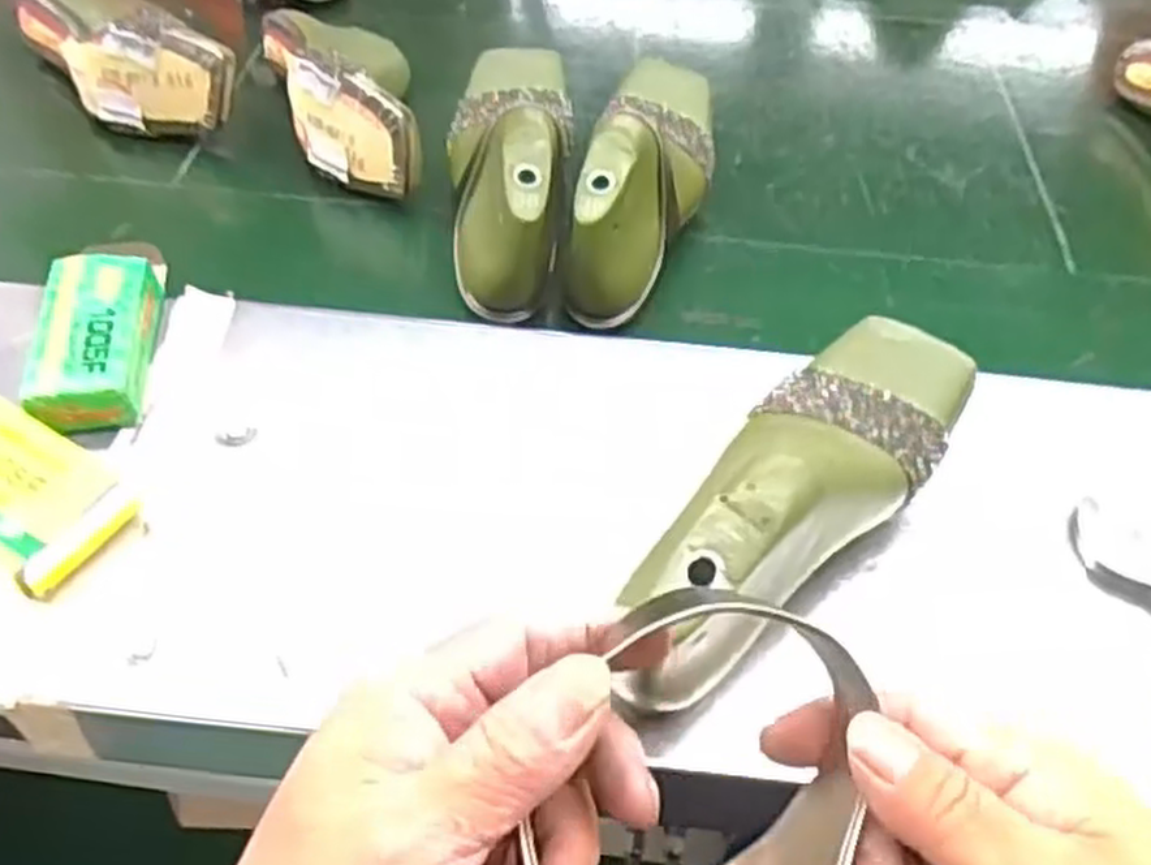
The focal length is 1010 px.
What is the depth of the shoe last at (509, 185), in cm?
65.6
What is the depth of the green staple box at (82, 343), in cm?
51.9
